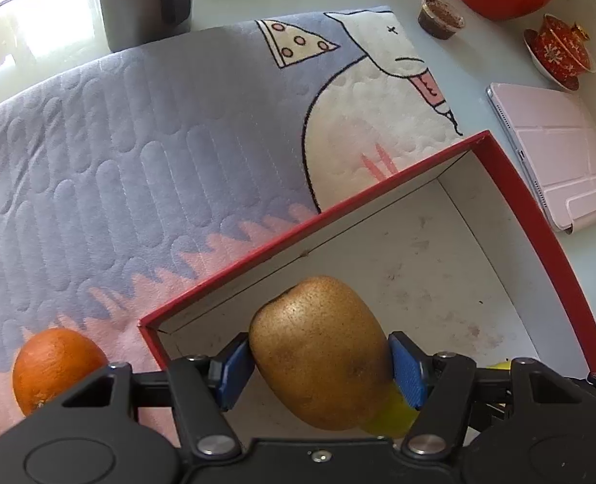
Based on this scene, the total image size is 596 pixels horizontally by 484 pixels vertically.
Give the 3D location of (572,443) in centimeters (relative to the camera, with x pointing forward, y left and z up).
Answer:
(4.6, -5.3, -3.9)

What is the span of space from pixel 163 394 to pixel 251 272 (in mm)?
81

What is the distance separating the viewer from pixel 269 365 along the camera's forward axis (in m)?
0.12

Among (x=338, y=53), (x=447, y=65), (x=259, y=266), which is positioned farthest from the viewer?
(x=447, y=65)

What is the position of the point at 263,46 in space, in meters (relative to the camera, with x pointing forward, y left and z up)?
(0.243, 0.028, 0.148)

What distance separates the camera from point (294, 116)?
0.24 metres

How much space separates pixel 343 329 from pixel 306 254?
0.315 ft

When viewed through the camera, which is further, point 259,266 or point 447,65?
point 447,65

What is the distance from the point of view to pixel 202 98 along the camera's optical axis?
226mm

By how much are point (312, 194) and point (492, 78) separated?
0.31m

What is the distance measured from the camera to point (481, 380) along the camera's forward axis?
0.278 feet

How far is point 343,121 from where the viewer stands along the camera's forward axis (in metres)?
0.25

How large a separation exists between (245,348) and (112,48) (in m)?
0.28

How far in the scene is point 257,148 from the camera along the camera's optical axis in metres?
0.23

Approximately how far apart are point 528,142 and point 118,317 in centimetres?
40.3

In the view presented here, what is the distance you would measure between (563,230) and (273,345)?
13.89 inches

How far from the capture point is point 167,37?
0.799 feet

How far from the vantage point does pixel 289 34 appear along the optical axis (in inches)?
9.82

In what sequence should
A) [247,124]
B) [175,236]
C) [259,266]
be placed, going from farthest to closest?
[247,124] > [175,236] > [259,266]

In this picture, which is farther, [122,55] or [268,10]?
[268,10]

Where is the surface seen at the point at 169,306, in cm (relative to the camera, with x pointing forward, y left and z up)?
(12.8, 4.9, -2.4)

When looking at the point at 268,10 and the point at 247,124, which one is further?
the point at 268,10

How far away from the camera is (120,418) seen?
0.06 meters
